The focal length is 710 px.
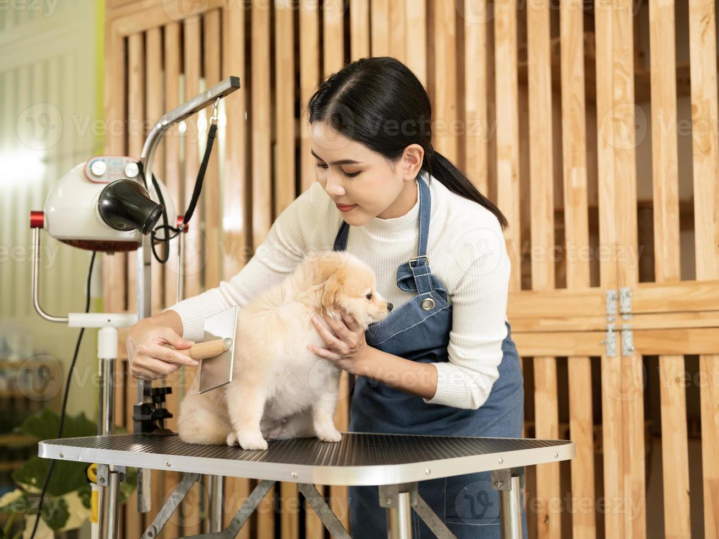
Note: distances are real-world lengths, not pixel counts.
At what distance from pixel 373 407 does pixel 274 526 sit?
148 centimetres

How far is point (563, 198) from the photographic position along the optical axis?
2847 mm

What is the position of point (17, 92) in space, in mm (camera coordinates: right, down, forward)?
(-1595, -825, 3353)

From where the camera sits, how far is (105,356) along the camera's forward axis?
184cm

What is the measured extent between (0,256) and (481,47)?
2.34 metres

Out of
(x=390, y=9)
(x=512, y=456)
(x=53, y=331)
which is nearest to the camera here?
(x=512, y=456)

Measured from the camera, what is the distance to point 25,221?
3.30 metres

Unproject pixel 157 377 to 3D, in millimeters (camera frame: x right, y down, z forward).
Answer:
(-369, 197, 1308)

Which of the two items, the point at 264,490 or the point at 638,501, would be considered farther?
the point at 638,501

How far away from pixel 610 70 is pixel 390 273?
121cm

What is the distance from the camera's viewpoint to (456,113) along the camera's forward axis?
8.33ft

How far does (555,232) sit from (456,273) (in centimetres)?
153

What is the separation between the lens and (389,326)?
4.76 ft

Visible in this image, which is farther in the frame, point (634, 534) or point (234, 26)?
point (234, 26)

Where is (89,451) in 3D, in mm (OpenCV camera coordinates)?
(-456, 307, 1214)

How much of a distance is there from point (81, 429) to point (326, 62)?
5.72ft

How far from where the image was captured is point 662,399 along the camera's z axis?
2.14 meters

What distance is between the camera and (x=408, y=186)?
58.6 inches

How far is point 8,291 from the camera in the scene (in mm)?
3281

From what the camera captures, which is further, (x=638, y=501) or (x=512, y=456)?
(x=638, y=501)

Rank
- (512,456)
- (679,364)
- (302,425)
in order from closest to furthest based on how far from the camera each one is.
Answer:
1. (512,456)
2. (302,425)
3. (679,364)

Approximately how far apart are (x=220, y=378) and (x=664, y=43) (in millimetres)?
1765

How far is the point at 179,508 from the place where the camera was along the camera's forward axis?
3.07 m
